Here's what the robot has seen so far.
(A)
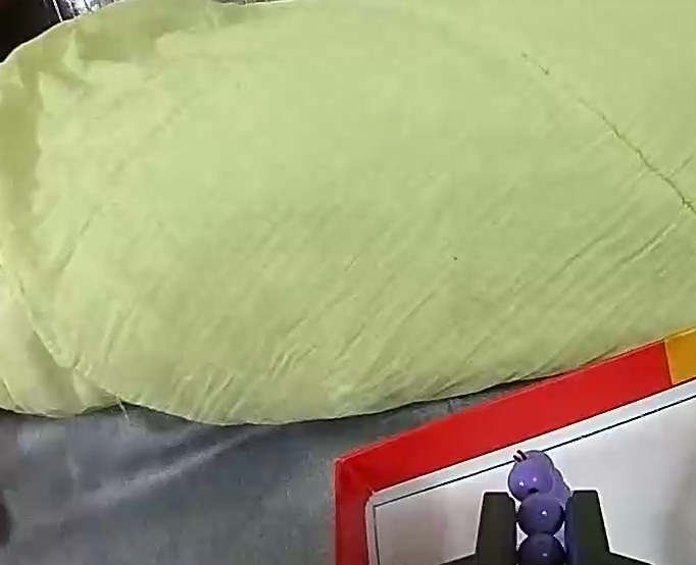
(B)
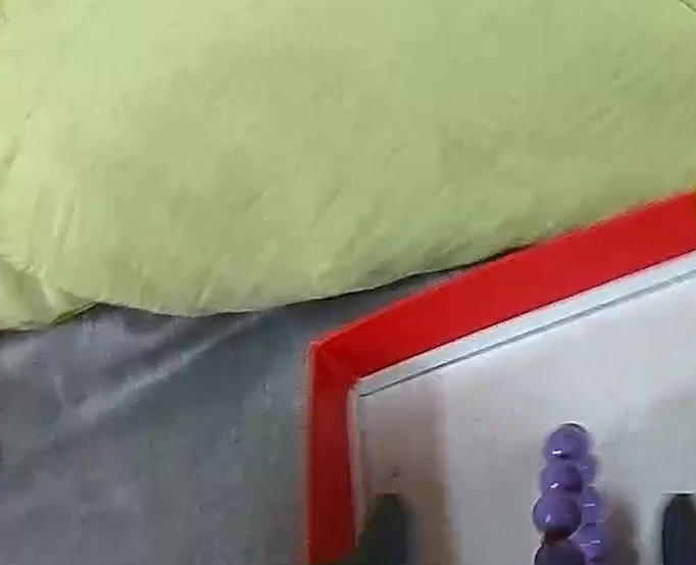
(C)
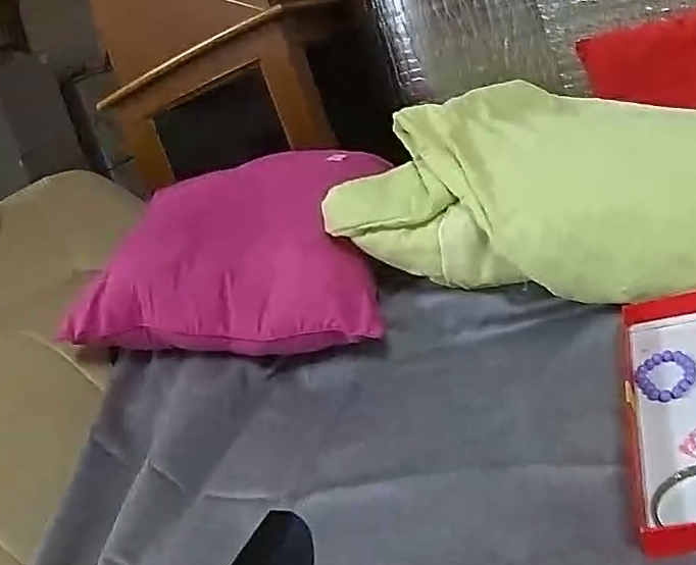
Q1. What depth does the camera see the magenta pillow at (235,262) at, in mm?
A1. 728 mm

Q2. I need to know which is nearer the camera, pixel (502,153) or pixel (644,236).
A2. Pixel (644,236)

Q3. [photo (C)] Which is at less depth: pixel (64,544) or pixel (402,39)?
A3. Pixel (64,544)

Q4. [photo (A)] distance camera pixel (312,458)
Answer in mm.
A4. 283 mm

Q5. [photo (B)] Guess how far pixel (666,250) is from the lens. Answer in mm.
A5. 172 mm

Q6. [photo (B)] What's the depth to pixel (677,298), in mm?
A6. 169 mm

